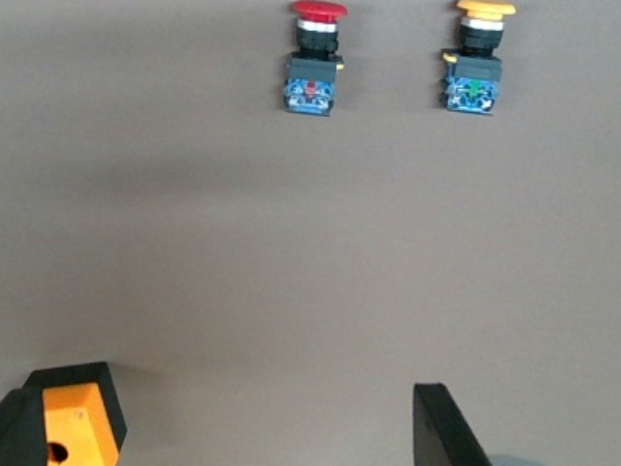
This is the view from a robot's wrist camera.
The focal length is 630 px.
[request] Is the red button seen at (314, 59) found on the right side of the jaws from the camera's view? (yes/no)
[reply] Yes
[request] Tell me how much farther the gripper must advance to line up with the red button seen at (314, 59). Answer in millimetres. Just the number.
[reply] 288
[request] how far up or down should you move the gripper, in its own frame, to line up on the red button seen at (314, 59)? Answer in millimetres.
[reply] up by 104
